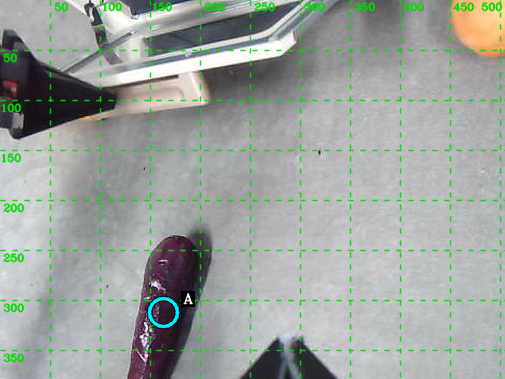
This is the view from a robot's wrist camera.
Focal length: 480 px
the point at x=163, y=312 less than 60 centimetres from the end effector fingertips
yes

